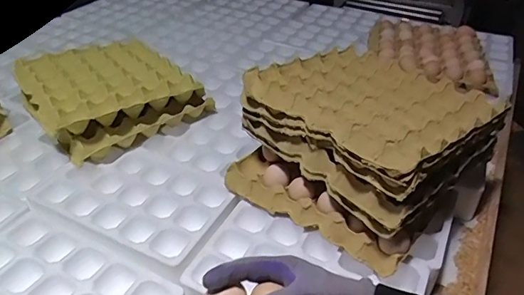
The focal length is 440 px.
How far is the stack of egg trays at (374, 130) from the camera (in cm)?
67.4
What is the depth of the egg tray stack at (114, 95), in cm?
90.2
